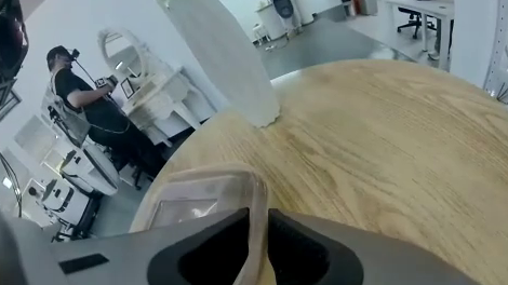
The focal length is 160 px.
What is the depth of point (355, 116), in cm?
18.3
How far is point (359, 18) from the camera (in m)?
2.68
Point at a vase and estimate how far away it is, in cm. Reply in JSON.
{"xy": [222, 53], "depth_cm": 17.6}
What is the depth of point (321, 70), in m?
0.28
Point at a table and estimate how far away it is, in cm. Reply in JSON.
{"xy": [402, 149], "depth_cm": 12.9}
